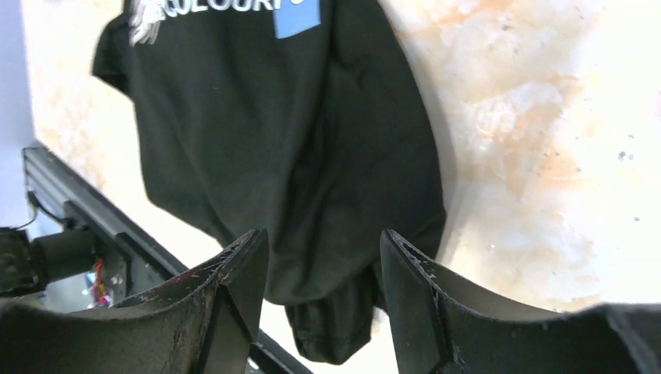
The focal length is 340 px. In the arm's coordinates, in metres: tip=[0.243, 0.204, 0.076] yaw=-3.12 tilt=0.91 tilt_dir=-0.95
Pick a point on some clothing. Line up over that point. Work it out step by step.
Clothing: at (288, 147)
Spot straight below the gripper: (369, 216)
Gap right in the image ≈ -0.045 m
Gap up in the image ≈ 0.036 m
Image right, in the arm's axes = (cos(yaw), sin(yaw)) = (cos(-3.12), sin(-3.12)) = (-1.000, -0.022)
Image up, in the arm's axes = (-sin(yaw), cos(yaw)) = (0.022, -1.000)
Move = gap right * image right + gap up * image up = -0.045 * (-1.000, -0.022) + 0.036 * (0.022, -1.000) = (0.046, -0.035) m
New position = tip + move = (0.243, 0.204) + (0.046, -0.035) = (0.289, 0.169) m
Length of the move = sqrt(0.046^2 + (-0.035)^2) = 0.058 m
Lined up before moving (within 0.02 m)? 0.058 >= 0.02, so no
